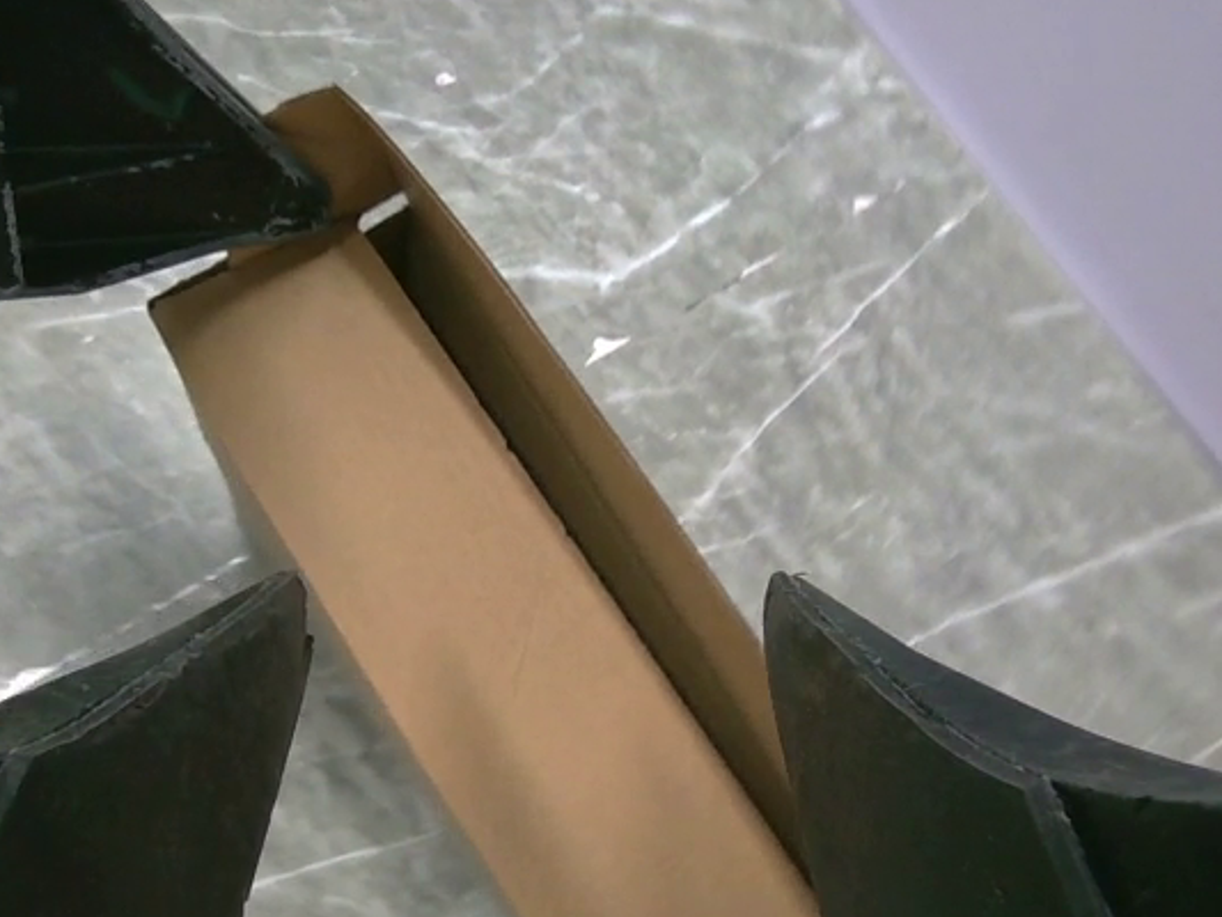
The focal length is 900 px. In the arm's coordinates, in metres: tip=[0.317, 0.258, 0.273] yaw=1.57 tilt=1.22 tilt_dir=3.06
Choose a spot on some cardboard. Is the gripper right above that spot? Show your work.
Cardboard: at (544, 638)
Going straight down, the gripper lands at: (479, 659)
Gap right in the picture ~ 0.016 m
Gap up in the picture ~ 0.006 m
Picture right, in the arm's axes = (cos(yaw), sin(yaw)) = (cos(1.57), sin(1.57)) = (0.001, 1.000)
Picture up, in the arm's axes = (-sin(yaw), cos(yaw)) = (-1.000, 0.001)
Move = gap right * picture right + gap up * picture up = 0.016 * (0.001, 1.000) + 0.006 * (-1.000, 0.001) = (-0.006, 0.016) m
Goal = tip + move = (0.317, 0.258) + (-0.006, 0.016) = (0.311, 0.274) m
Distance to move = sqrt((-0.006)**2 + 0.016**2) = 0.017 m
Lined up (within 0.02 m)? 0.017 < 0.02, so yes
